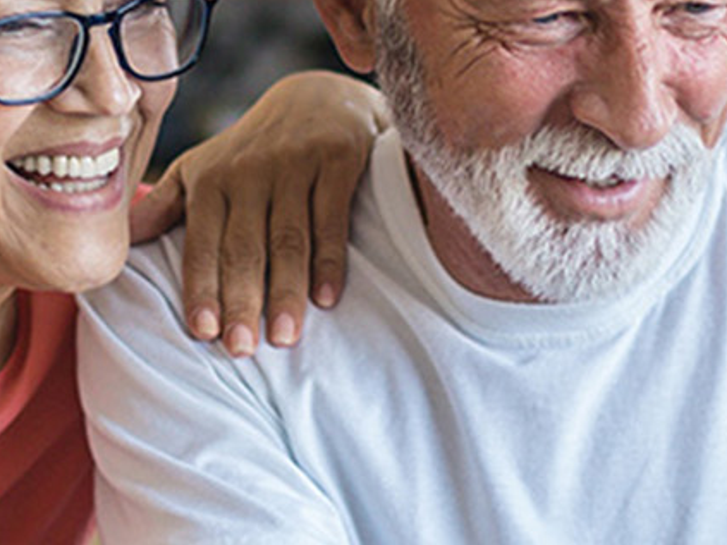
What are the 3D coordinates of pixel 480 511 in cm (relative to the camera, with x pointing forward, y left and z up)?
(146, -7, -14)

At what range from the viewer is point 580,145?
142cm

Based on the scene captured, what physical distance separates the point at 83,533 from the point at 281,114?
31 centimetres

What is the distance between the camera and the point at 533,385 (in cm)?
147

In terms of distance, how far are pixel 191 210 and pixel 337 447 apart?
6.9 inches

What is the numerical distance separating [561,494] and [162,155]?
144 inches

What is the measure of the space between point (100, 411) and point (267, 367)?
0.10m

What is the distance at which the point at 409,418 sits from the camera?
1.48 metres

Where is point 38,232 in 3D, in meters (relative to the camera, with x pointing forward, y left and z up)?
(1.36, 0.18, 0.02)

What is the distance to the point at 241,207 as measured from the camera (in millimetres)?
1521

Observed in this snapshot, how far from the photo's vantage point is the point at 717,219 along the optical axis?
1.51 meters

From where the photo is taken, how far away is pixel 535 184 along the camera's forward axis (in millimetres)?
1440

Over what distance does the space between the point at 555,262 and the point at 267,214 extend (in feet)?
0.63

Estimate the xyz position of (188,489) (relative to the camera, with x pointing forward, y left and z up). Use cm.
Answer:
(138, 10, -12)

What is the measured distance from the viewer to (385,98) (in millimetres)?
1514

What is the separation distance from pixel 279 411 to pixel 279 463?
5 centimetres

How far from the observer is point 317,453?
1.46m

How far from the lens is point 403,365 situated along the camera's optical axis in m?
1.49
